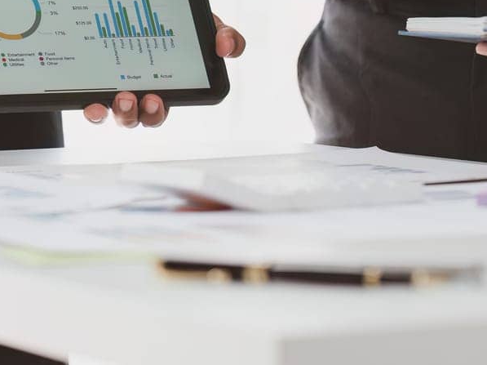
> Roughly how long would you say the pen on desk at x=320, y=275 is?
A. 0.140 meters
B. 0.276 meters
A.
